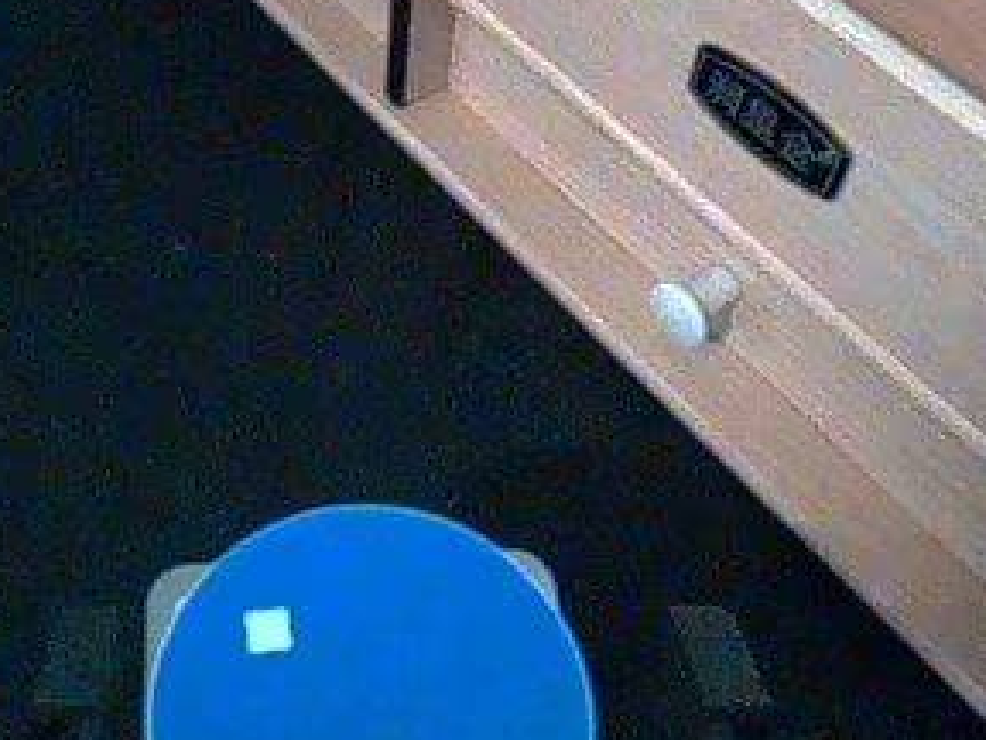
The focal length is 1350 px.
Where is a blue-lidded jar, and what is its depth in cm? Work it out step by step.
Pixel: (378, 721)
Opposite edges: (145, 725), (593, 706)
Apparent span = sqrt((593 - 145)^2 + (725 - 706)^2) = 448 px
Real span: about 5.3 cm
Distance = focal length * real span / apparent span = 1350 * 5.3 / 448 = 16.0 cm
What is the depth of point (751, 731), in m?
0.143
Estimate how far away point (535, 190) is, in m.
0.276
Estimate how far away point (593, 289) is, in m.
0.262
